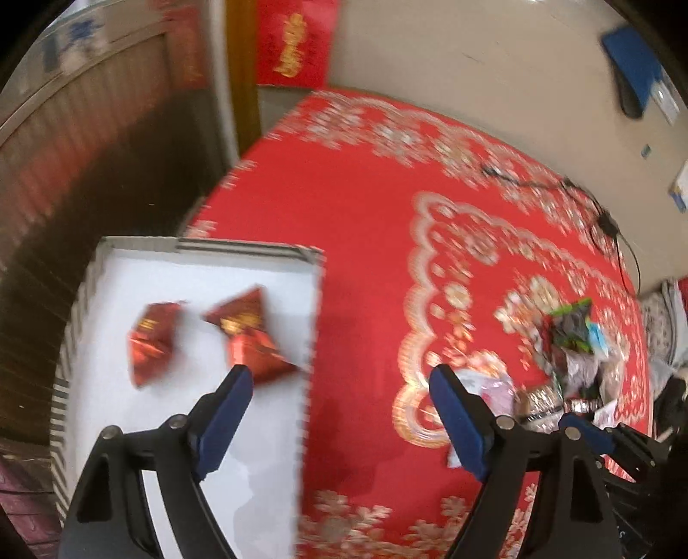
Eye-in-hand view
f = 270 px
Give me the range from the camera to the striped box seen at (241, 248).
0.191 m

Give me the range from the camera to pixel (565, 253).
0.299 m

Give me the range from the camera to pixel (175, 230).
0.456 m

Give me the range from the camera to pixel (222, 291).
0.206 m

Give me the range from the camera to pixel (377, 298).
0.224 m

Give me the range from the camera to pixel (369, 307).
0.219 m

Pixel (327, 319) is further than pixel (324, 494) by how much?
0.059 m

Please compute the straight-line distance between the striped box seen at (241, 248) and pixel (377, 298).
0.119 m

